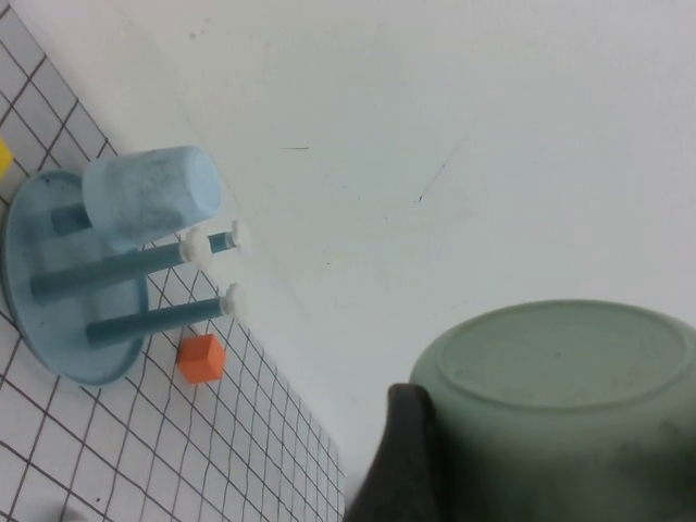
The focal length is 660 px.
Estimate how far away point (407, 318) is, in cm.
85.9
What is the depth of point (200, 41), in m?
0.599
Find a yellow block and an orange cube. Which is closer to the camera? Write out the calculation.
Yellow block: at (5, 157), depth: about 48.1 cm
Orange cube: at (201, 352), depth: about 70.9 cm
Depths: 48.1 < 70.9
Closer: yellow block
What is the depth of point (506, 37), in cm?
59.8
